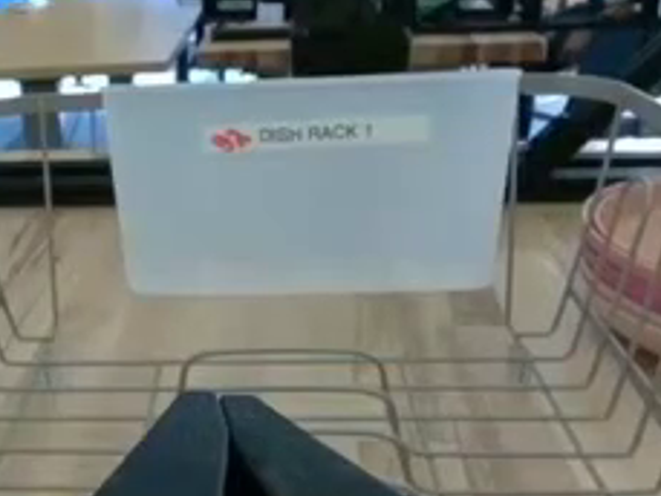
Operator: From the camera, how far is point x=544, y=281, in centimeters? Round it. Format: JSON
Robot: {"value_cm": 51}
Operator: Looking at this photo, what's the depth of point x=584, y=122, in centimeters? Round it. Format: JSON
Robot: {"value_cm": 69}
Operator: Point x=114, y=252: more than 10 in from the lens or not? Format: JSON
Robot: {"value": true}
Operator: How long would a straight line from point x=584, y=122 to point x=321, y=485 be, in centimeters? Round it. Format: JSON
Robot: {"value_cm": 64}
